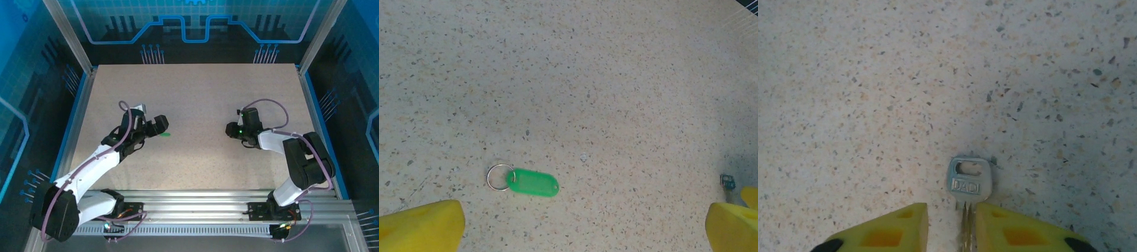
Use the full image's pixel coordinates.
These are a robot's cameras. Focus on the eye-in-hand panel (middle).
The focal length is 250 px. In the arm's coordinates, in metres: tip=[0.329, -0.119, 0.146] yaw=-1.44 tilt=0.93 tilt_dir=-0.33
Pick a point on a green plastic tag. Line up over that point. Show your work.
Green plastic tag: at (534, 184)
Where the gripper would land: (501, 210)
Error right in the image ≈ 0.027 m
Error up in the image ≈ 0.022 m
Image right, in the arm's axes = (cos(yaw), sin(yaw)) = (cos(-1.44), sin(-1.44)) = (0.130, -0.991)
Image up, in the arm's axes = (-sin(yaw), cos(yaw)) = (0.991, 0.130)
Move = error right · image right + error up · image up = 0.027 · (0.130, -0.991) + 0.022 · (0.991, 0.130) = (0.025, -0.024) m
New position = tip + move = (0.329, -0.119) + (0.025, -0.024) = (0.354, -0.143) m
Distance to move = √(0.025² + (-0.024)²) = 0.035 m
Lined up before the move (within 0.02 m)? 0.035 ≥ 0.02, so no
